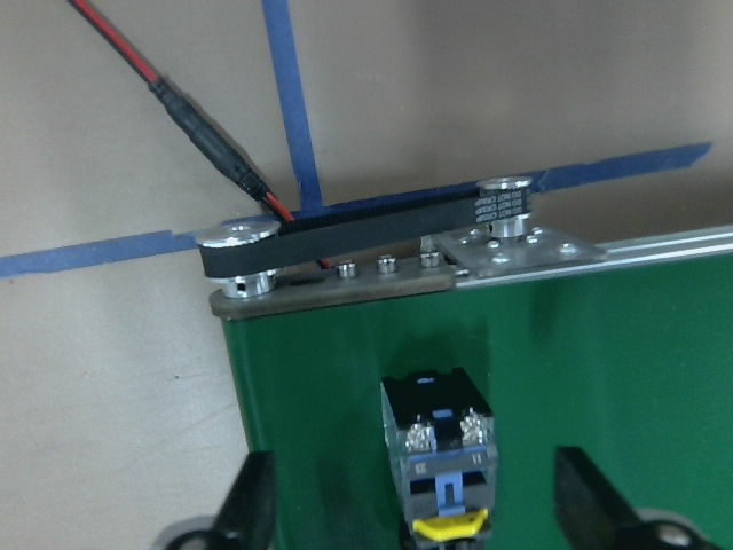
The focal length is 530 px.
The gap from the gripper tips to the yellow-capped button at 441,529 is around 2.2 cm.
